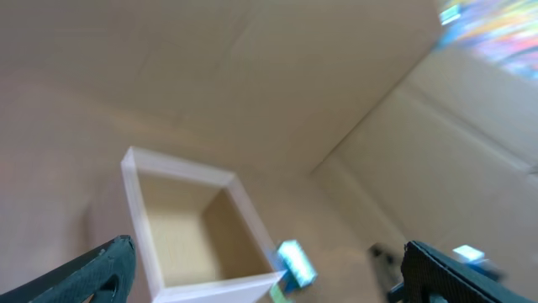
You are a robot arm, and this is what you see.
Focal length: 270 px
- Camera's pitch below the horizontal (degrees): 17
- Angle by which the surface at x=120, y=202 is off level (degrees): 86
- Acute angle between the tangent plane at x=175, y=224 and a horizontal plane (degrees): 1
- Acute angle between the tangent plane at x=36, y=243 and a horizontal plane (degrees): 0
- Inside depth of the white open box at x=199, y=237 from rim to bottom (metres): 0.102
